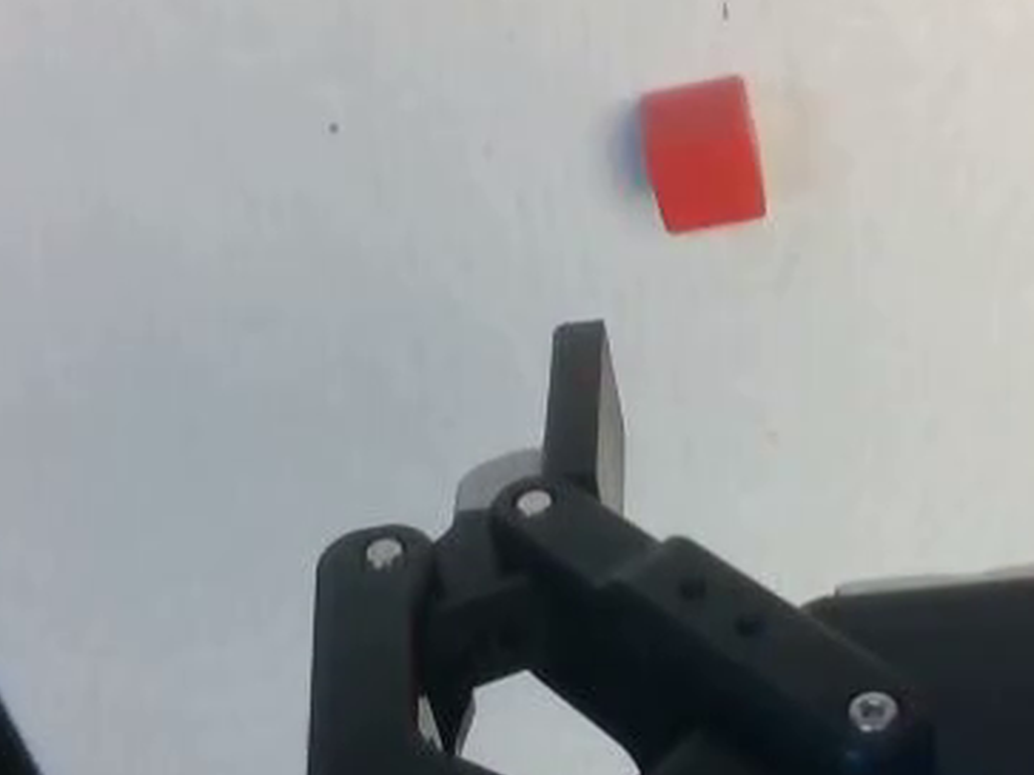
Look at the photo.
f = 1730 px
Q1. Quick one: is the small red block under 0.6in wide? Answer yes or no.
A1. No.

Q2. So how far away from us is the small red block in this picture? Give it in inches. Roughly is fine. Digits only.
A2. 19

